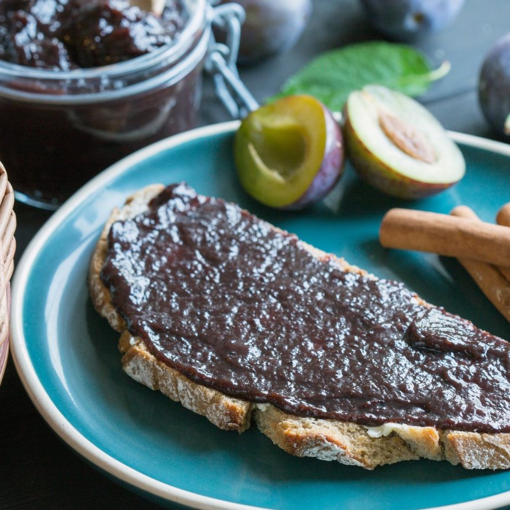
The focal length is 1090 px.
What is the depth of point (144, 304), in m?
0.29
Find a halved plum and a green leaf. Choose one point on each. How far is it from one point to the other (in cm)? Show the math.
Halved plum: at (399, 145), depth ~ 33.0 cm
Green leaf: at (363, 72), depth ~ 39.1 cm
Offset across the image ~ 3.2 cm
Depth offset = 39.1 - 33.0 = 6.1 cm
Total distance = sqrt(offset across the image**2 + depth offset**2) = sqrt(3.2**2 + 6.1**2) = 6.9 cm
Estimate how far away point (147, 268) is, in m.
0.30
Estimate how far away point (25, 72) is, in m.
0.32
